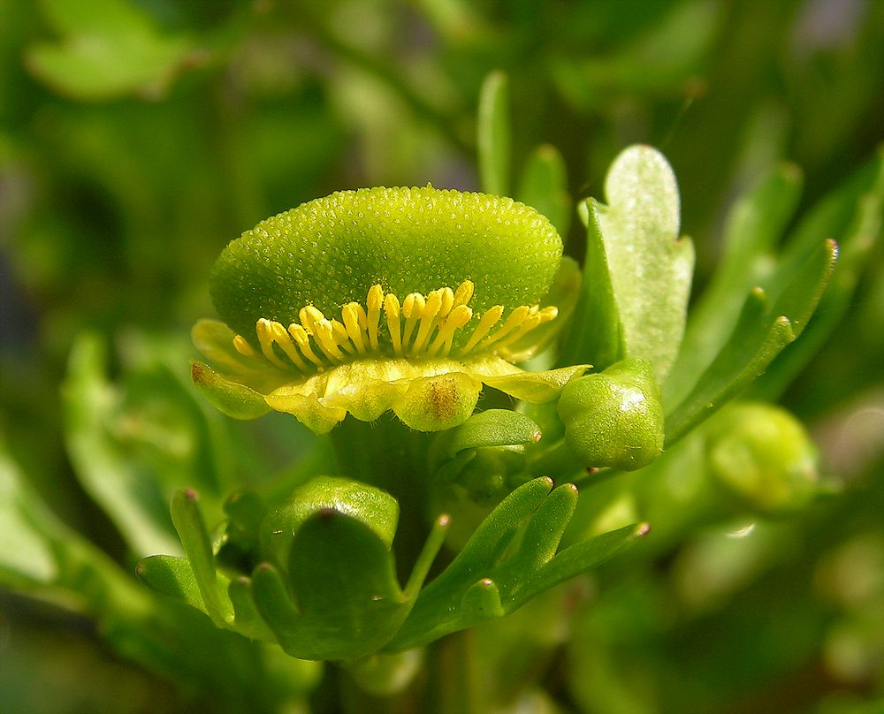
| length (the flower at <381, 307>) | 1.0 cm. |
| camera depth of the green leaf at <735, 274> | 5.9 cm. |
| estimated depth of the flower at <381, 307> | 4.7 cm. |
